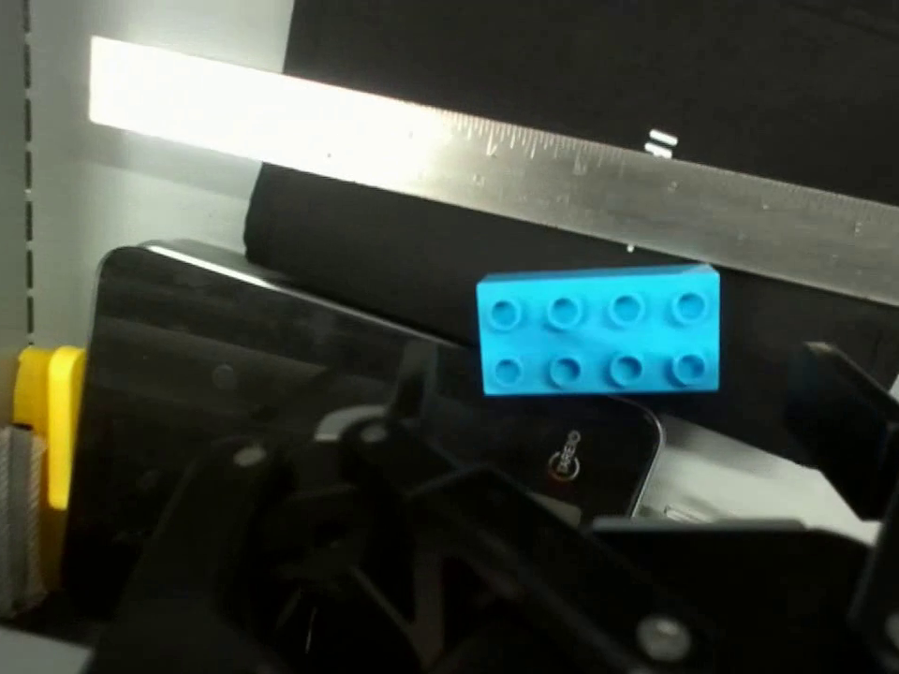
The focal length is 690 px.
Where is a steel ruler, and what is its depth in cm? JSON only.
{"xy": [545, 183], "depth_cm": 20.4}
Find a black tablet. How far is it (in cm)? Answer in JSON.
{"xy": [262, 374], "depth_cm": 24.7}
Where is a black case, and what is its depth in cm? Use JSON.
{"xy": [412, 247], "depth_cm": 23.0}
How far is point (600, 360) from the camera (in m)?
0.211
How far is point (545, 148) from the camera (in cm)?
20.1
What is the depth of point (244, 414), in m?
0.251
